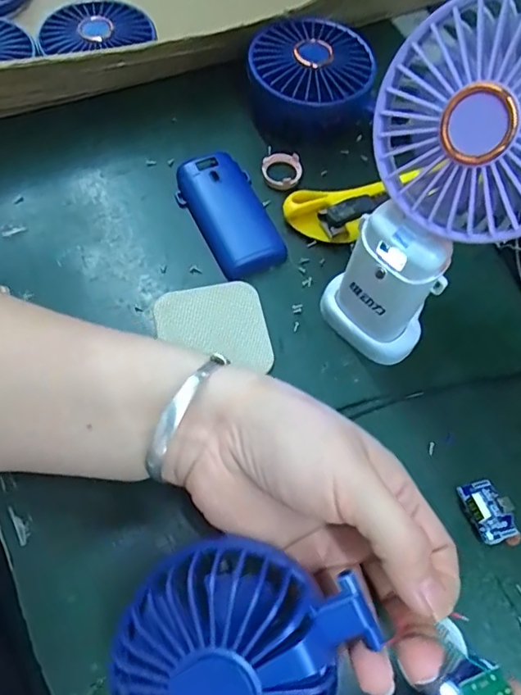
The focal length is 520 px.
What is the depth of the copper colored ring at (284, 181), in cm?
36.6
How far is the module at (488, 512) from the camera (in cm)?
27.6
